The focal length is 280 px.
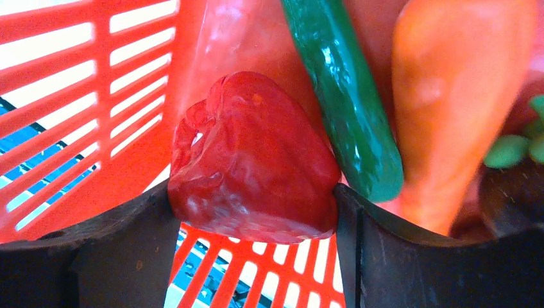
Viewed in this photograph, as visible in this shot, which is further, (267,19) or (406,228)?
(267,19)

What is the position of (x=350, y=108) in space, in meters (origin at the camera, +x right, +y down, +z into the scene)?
(0.036, -0.019, 0.120)

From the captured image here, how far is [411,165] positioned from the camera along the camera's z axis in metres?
0.131

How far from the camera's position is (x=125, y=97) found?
132 millimetres

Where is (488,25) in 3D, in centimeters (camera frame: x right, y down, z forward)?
(7.2, -4.2, 9.0)

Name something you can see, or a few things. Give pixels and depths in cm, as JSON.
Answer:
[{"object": "orange carrot", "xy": [449, 96], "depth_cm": 10.5}, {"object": "green cucumber", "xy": [343, 96], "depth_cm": 11.9}, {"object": "red pepper", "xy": [253, 160], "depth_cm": 10.7}]

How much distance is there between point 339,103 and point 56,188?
5.16 inches

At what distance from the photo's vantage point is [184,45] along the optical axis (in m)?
0.152

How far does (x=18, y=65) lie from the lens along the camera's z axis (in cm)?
8.1

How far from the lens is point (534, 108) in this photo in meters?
0.124

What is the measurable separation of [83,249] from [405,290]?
0.247 ft

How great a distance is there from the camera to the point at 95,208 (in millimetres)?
137

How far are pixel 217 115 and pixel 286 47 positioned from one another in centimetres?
5.6

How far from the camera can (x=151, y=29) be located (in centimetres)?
12.3

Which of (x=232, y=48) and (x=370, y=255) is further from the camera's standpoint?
(x=232, y=48)

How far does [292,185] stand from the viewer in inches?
4.42

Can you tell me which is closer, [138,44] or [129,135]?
[138,44]

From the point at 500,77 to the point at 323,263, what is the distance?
0.440 feet
